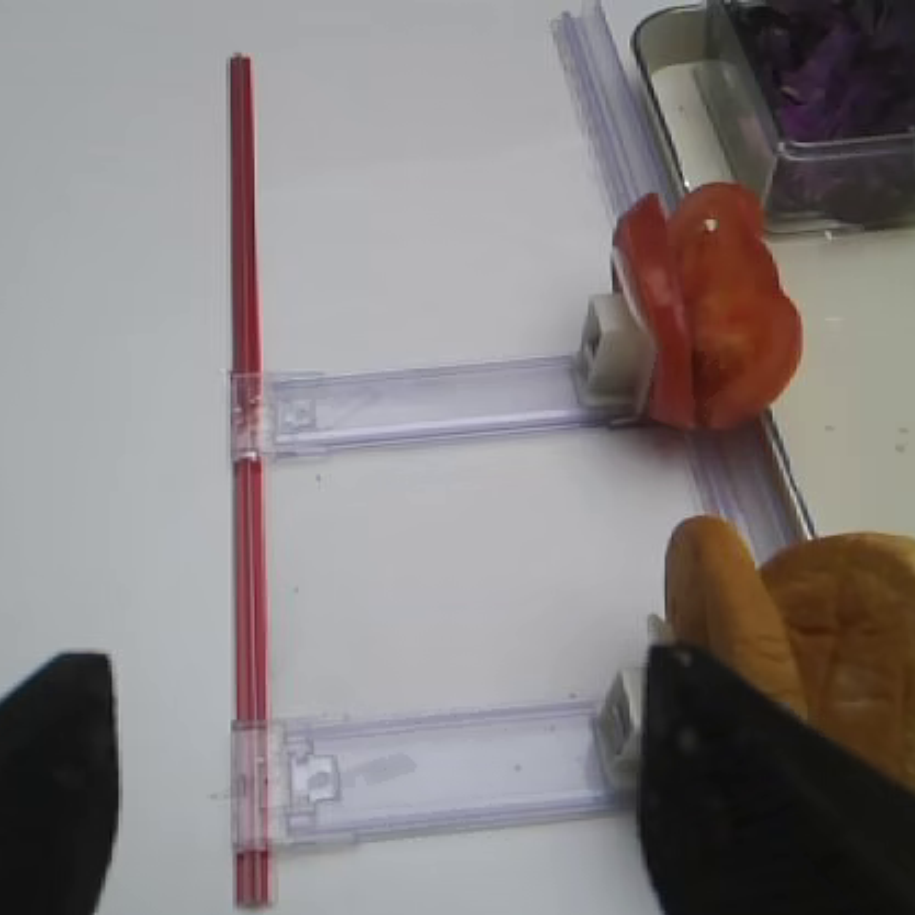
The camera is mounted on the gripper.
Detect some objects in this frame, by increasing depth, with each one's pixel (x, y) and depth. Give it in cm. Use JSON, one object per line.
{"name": "bread bun", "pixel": [716, 597], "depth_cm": 26.5}
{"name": "red strip", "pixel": [253, 880], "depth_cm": 31.8}
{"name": "clear plastic rail", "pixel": [295, 782], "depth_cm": 33.4}
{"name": "red tomato slice", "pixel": [747, 345], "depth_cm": 36.1}
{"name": "red tomato slice", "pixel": [646, 270], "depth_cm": 36.5}
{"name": "red tomato slice", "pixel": [729, 255], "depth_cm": 37.6}
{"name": "red tomato slice", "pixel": [712, 205], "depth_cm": 38.6}
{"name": "clear plastic rail", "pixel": [275, 415], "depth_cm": 41.1}
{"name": "clear plastic rail", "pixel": [628, 163], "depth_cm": 47.9}

